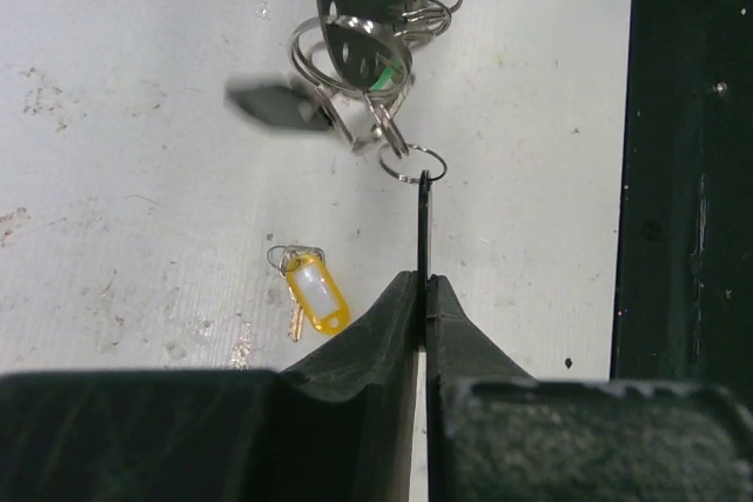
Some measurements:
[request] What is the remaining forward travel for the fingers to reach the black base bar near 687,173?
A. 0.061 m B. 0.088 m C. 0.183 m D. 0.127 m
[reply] C. 0.183 m
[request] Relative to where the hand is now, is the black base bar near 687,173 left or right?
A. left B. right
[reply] B. right
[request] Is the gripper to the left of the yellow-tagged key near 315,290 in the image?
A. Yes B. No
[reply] B. No
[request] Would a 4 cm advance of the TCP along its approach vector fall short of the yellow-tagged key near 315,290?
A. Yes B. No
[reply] A. Yes
